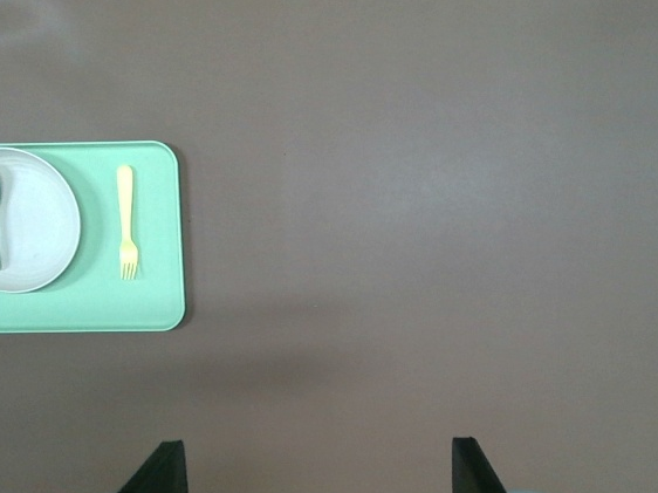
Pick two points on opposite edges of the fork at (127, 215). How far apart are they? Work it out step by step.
Real span: about 15.8 cm
Edges: (126, 165), (130, 279)
Apparent span = sqrt((130 - 126)^2 + (279 - 165)^2) = 114 px
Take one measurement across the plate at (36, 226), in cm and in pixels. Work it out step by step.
Real span: about 19.5 cm
Edges: (26, 151), (26, 290)
Apparent span = 290 - 151 = 139 px
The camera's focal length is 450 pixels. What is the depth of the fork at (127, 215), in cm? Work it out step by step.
Distance from the camera = focal length * real span / apparent span = 450 * 15.8 / 114 = 62.4 cm
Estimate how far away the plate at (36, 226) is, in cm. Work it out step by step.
Distance from the camera = focal length * real span / apparent span = 450 * 19.5 / 139 = 63.1 cm
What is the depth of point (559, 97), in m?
0.608
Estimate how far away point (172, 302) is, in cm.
64.4
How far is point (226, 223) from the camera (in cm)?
63.3
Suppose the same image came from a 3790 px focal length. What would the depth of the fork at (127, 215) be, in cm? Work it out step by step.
Distance from the camera = focal length * real span / apparent span = 3790 * 15.8 / 114 = 525.3 cm
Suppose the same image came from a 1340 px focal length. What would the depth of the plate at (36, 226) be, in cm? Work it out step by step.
Distance from the camera = focal length * real span / apparent span = 1340 * 19.5 / 139 = 188.0 cm
